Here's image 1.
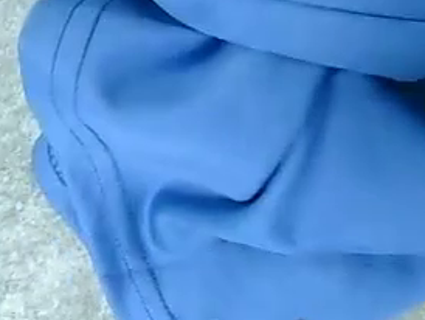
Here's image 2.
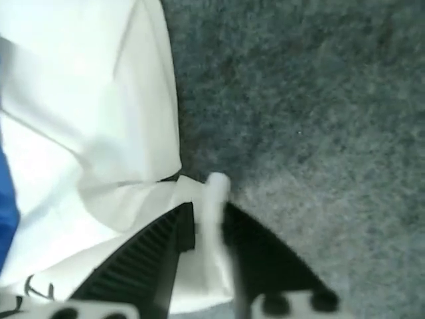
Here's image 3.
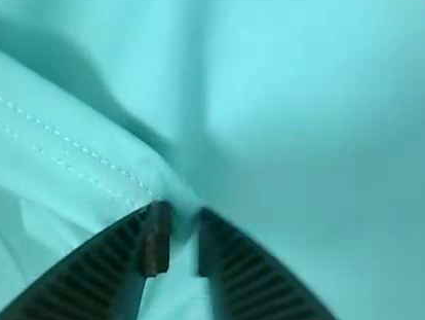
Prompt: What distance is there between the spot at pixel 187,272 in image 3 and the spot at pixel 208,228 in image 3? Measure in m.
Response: 0.03

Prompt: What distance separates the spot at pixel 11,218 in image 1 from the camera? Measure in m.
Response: 0.26

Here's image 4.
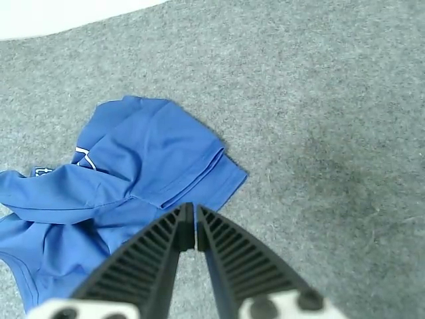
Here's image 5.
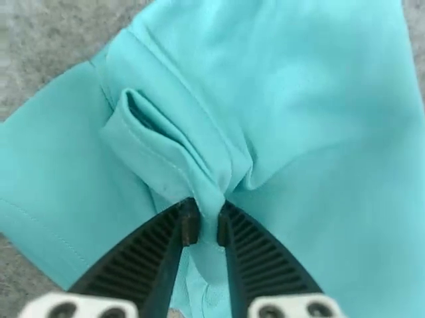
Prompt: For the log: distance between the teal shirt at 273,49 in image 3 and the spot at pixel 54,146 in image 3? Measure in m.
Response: 0.07

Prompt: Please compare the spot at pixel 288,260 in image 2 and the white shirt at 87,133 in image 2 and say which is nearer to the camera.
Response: spot at pixel 288,260 in image 2

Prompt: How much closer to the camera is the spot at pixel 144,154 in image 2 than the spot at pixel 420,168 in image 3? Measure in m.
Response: 0.03

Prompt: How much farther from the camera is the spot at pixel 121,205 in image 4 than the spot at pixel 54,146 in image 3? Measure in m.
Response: 0.22

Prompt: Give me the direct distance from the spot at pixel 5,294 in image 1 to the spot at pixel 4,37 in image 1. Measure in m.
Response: 0.09

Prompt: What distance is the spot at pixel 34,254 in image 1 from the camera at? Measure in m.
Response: 0.26

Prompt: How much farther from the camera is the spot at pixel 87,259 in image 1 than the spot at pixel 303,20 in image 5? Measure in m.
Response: 0.13

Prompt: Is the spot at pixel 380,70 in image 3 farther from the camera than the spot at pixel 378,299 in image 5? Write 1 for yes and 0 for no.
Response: 0

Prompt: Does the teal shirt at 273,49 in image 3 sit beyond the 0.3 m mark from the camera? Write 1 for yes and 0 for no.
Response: 0

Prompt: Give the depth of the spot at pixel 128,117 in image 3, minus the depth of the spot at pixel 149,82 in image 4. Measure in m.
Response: -0.28

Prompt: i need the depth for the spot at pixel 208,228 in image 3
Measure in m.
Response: 0.12

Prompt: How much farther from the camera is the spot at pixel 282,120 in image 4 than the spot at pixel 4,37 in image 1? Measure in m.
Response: 0.09

